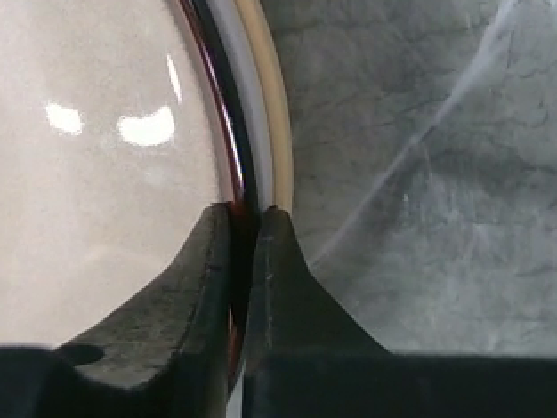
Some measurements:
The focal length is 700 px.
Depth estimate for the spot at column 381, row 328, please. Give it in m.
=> About 0.191 meters.
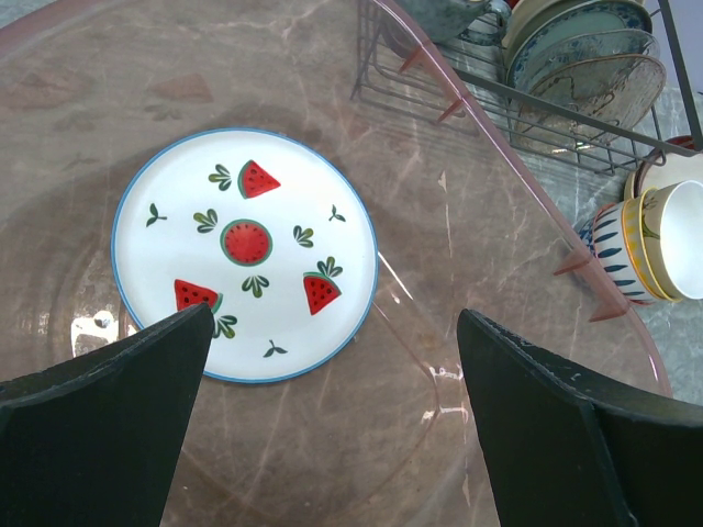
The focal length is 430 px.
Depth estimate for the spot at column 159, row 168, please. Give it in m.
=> About 0.328 meters.
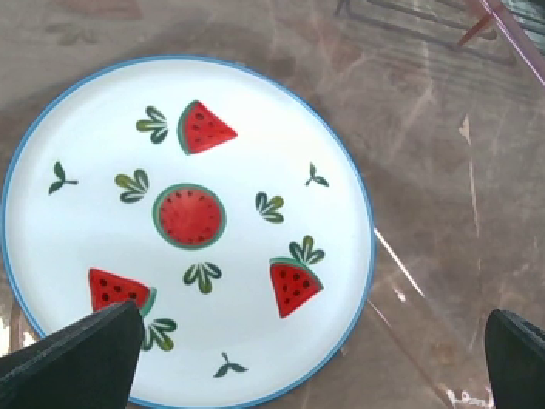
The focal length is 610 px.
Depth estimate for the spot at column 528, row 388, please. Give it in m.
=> About 0.110 meters.
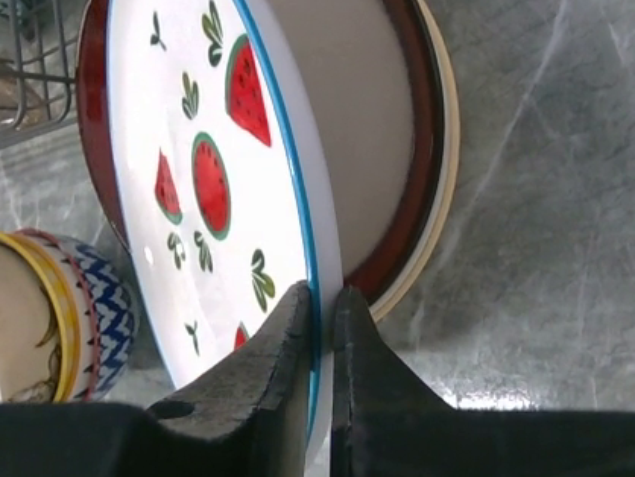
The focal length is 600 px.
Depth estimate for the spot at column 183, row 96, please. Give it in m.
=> About 0.237 meters.
